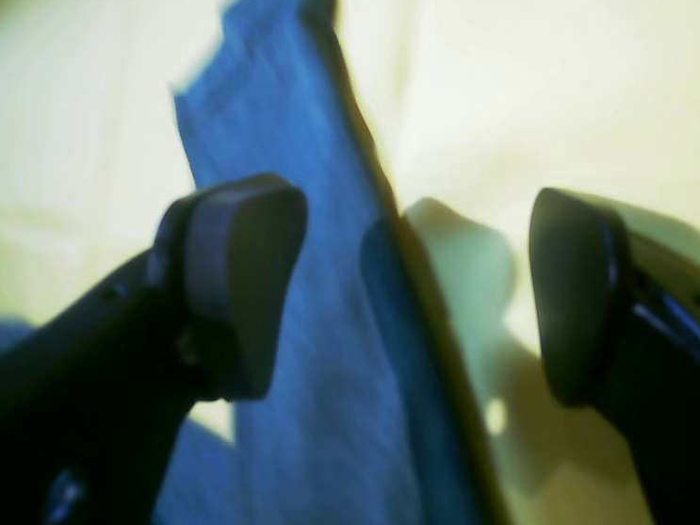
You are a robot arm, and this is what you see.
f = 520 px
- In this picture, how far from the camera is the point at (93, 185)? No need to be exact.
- approx. 0.29 m
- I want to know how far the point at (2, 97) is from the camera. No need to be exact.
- approx. 0.43 m
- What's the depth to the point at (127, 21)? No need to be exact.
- approx. 0.27 m
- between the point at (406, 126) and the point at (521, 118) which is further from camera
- the point at (406, 126)
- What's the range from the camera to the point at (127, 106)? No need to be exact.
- approx. 0.27 m
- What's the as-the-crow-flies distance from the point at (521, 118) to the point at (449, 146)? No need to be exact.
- approx. 0.02 m
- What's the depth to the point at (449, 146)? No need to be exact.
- approx. 0.13 m
